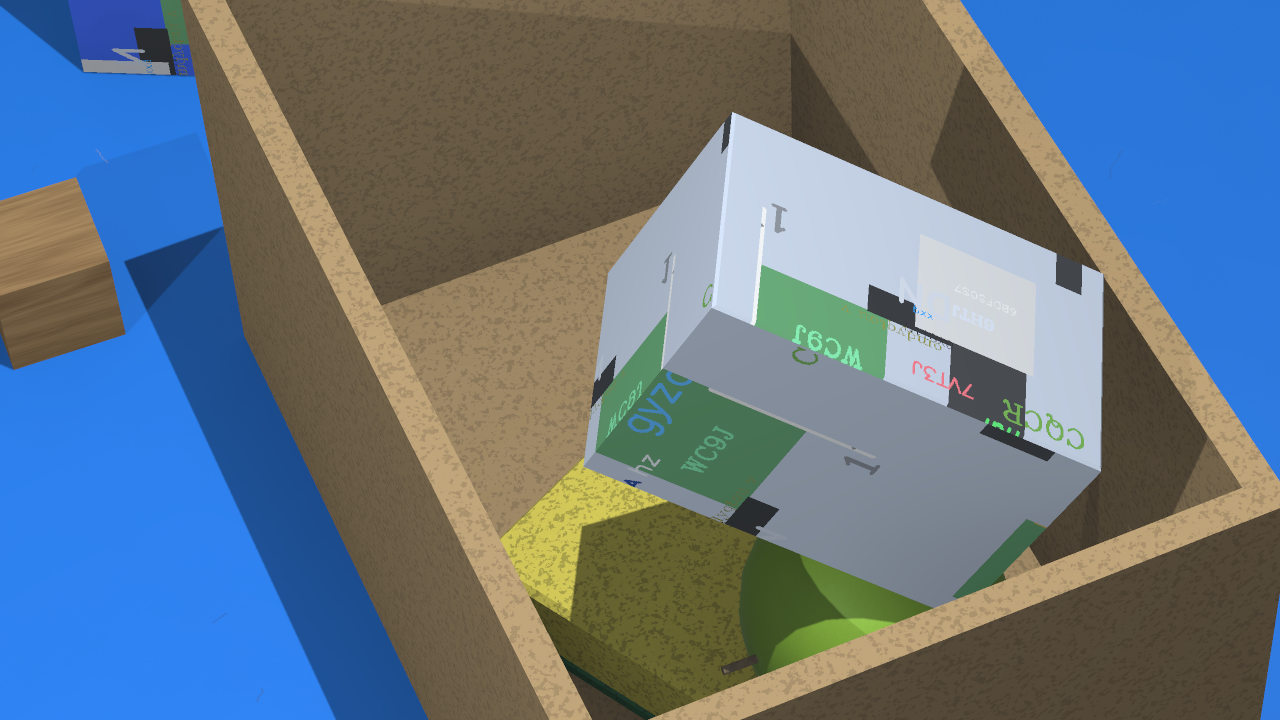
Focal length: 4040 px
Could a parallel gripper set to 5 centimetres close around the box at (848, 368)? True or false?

False

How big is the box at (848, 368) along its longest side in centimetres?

14.7 centimetres

